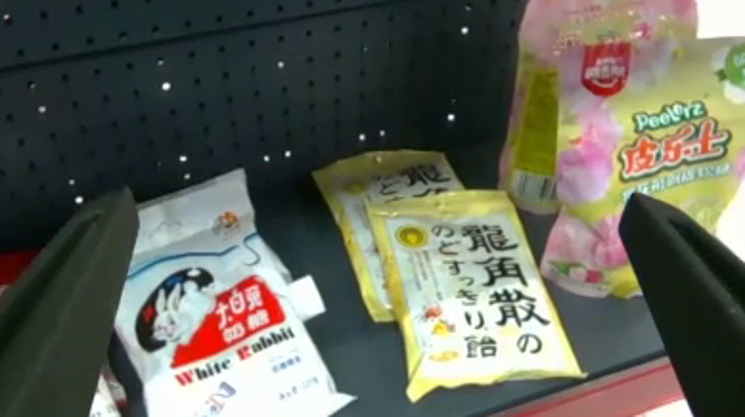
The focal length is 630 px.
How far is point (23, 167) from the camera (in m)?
0.523
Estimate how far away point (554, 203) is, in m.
0.572
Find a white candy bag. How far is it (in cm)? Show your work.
Pixel: (228, 364)
Endpoints: (136, 368), (288, 295)
Size in pixels = sqrt((288 - 136)**2 + (368 - 295)**2) = 169 px
True size ~ 11.9 cm
Depth = focal length * true size / size in pixels = 630 * 11.9 / 169 = 44.4 cm
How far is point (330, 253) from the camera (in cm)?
55.3
